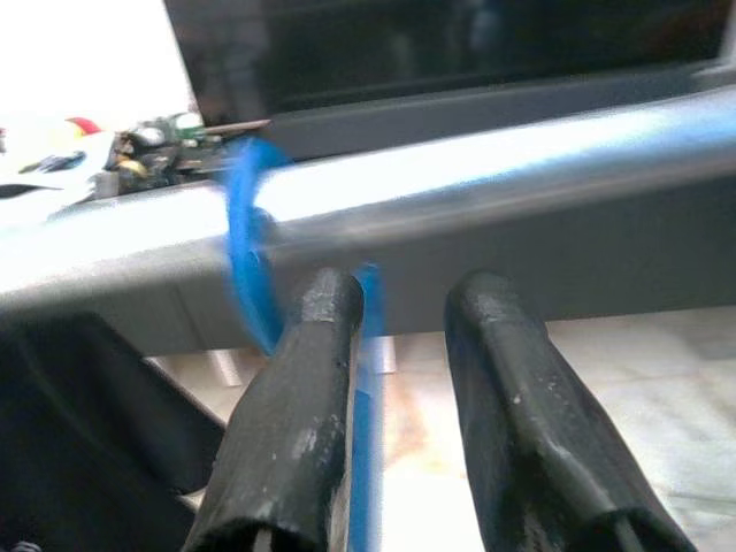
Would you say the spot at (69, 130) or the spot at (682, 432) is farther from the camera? The spot at (69, 130)
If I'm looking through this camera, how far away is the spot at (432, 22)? 32.8 in
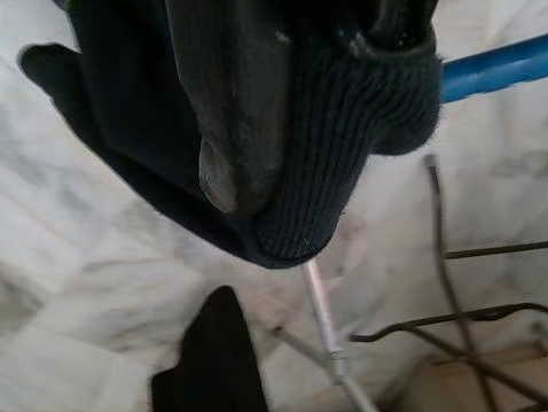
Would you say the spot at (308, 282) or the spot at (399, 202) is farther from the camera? The spot at (399, 202)
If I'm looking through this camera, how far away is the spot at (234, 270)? 40.8 in
